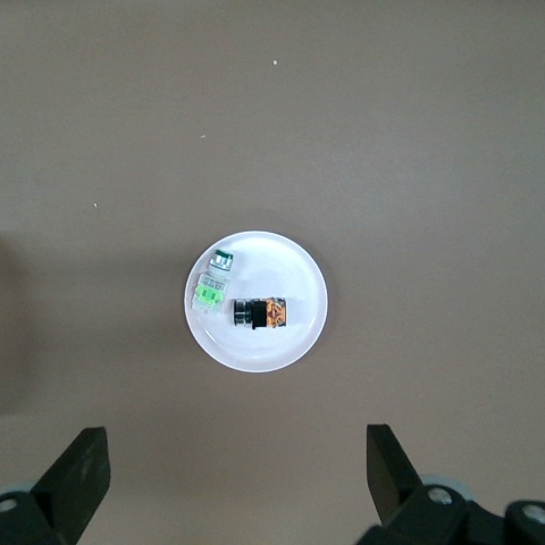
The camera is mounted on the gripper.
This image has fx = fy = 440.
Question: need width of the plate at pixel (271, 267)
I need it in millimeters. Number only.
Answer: 185

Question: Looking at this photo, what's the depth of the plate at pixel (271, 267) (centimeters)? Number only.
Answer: 57.4

